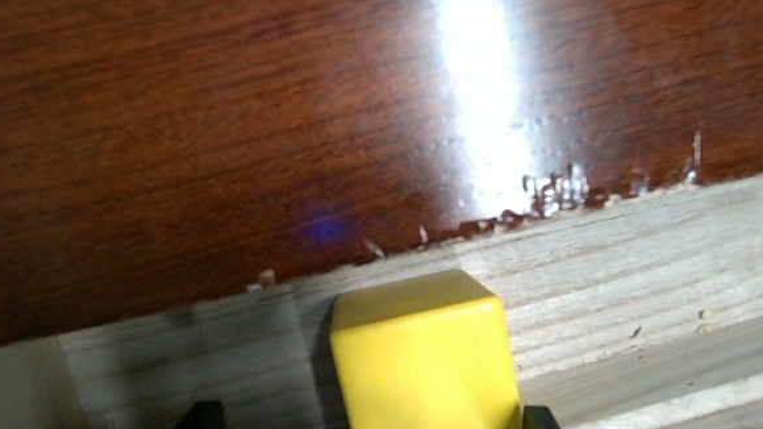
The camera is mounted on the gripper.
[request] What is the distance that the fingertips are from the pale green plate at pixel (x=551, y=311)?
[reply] Not found.
